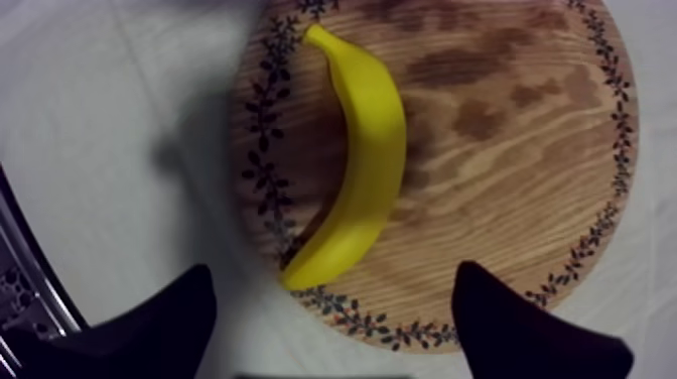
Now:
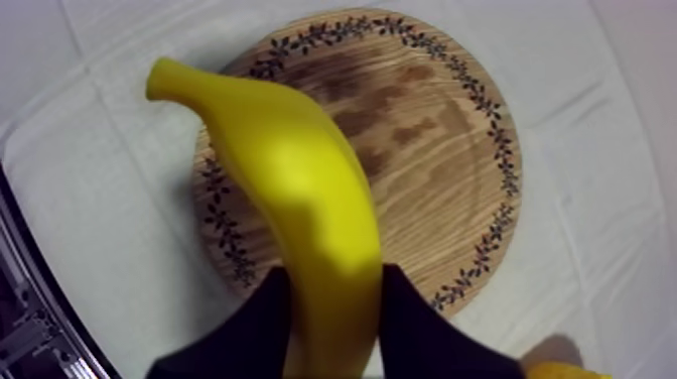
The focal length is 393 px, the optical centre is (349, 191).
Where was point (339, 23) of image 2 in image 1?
out of view
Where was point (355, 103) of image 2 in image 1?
[472, 40]
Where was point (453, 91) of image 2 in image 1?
[586, 53]
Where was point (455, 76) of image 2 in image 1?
[591, 36]
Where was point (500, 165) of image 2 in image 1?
[616, 157]
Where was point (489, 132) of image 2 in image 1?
[613, 114]
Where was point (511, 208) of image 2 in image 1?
[615, 210]
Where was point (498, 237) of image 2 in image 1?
[595, 242]
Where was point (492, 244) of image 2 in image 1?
[588, 249]
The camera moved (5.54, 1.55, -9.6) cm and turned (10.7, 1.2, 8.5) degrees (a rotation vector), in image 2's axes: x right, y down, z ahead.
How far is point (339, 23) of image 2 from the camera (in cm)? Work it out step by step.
Match in image 1: out of view, so can't triangulate
Depth ≈ 32.3 cm
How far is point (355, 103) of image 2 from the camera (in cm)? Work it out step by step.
Match in image 1: (472, 40)
Lens distortion: too large to triangulate
Depth ≈ 33.6 cm
